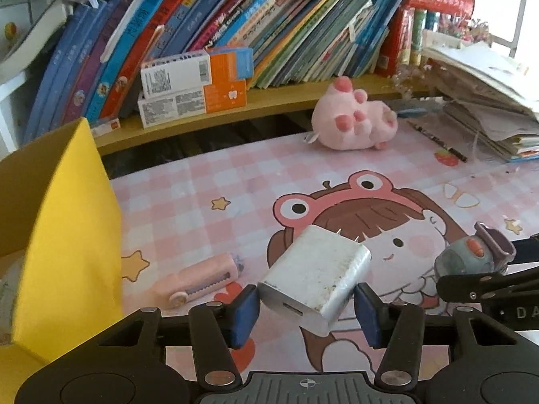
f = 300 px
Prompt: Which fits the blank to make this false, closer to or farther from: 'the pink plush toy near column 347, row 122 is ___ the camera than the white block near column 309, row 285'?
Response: closer to

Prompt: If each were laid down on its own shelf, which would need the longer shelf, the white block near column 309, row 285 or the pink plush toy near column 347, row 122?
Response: the pink plush toy

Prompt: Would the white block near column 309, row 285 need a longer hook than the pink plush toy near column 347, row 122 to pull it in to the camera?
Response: no

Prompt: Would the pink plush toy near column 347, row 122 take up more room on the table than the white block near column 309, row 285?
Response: yes

